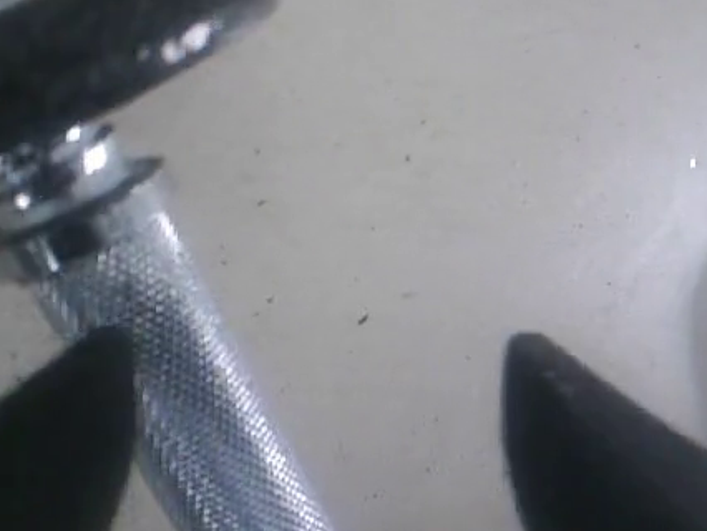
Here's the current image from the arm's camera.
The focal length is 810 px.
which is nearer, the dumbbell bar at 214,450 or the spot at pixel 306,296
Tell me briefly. Closer: the dumbbell bar at 214,450
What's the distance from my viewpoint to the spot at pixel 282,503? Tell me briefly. That's 146 mm.
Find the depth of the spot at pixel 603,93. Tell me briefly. 275 mm.
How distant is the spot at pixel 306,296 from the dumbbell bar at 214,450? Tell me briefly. It's about 83 mm.
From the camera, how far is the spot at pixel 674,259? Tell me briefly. Depth: 302 mm.
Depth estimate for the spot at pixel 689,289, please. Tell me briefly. Looks like 309 mm.
